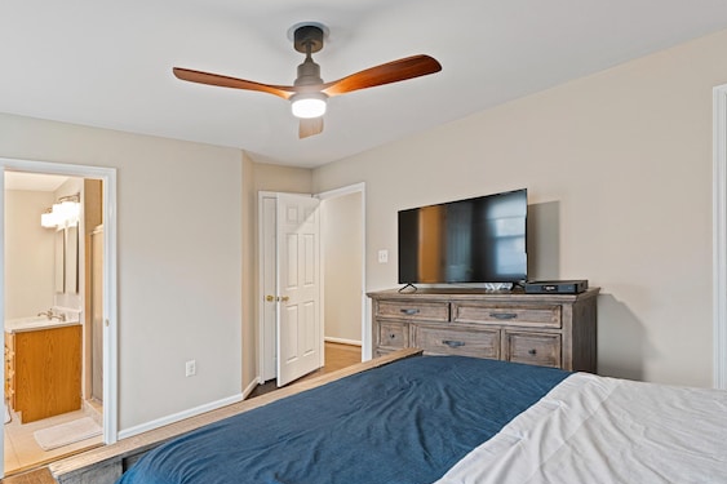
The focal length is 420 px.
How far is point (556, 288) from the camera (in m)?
2.52
